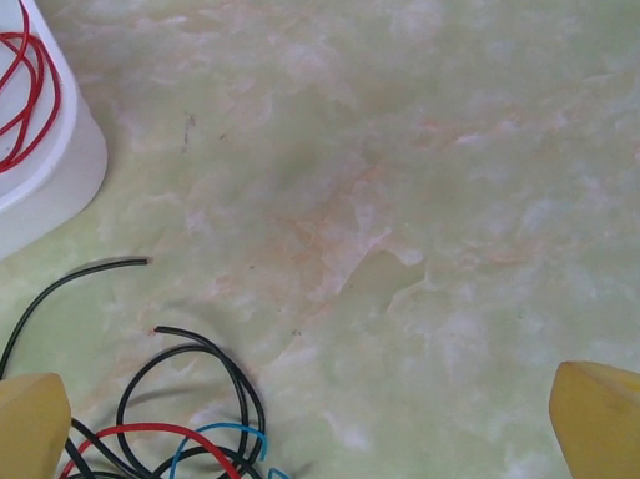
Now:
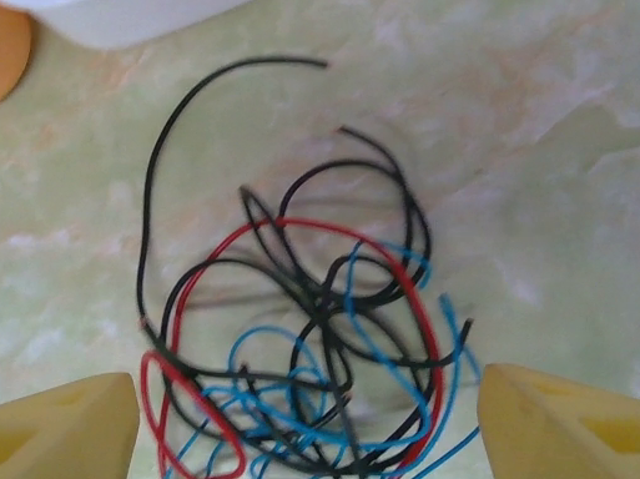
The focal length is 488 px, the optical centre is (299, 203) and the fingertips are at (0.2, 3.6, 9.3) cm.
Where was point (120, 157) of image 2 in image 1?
out of view
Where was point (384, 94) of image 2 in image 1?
[202, 277]
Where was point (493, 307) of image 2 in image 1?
[329, 460]
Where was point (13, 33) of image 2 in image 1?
out of view
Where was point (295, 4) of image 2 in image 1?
[112, 210]
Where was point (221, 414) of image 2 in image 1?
out of view
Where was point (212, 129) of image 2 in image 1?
[51, 342]
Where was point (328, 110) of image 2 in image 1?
[155, 303]
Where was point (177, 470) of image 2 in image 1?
out of view
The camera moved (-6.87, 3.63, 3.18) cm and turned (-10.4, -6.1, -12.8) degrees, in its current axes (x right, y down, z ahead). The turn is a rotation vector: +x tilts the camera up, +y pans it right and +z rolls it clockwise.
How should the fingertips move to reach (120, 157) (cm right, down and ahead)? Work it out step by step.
Match in image 1: out of view, so can't triangulate
Depth by eye ≈ 25.2 cm
Right of the camera = (x - centre x) · depth / focal length = (120 - 299) · 25.2 / 488 = -9.2 cm
Down from the camera = (y - centre y) · depth / focal length = (157 - 203) · 25.2 / 488 = -2.4 cm
From the fingertips = (right, down, depth) - fingertips = (-9.2, -2.4, 25.2) - (0.2, 3.6, 9.3) = (-9.4, -6.0, 15.9) cm
Between the fingers? no
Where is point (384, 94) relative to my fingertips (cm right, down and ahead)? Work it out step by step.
Match in image 1: (202, 277)
Lens distortion: small
With the camera's turn undone = (202, 277) rotated by (10.4, 6.1, 12.8) degrees = (251, 171)
Parallax in x = 251 - 384 = -133 px
Pixels from centre = 251 - 299 = -48 px
Depth = (focal length · move right - pixels from centre · move ahead) / parallax = (488 · (-6.87) - (-48) · 3.18) / (-133) = (-3352.56 - (-152.64)) / (-133) = -3199.92 / (-133) = 24.1 cm
Right of the camera = (x - centre x) · depth / focal length = (384 - 299) · 24.1 / 488 = 4.2 cm
Down from the camera = (y - centre y) · depth / focal length = (94 - 203) · 24.1 / 488 = -5.4 cm
From the fingertips = (right, down, depth) - fingertips = (4.2, -5.4, 24.1) - (0.2, 3.6, 9.3) = (4.0, -9.0, 14.8) cm
Between the fingers? no
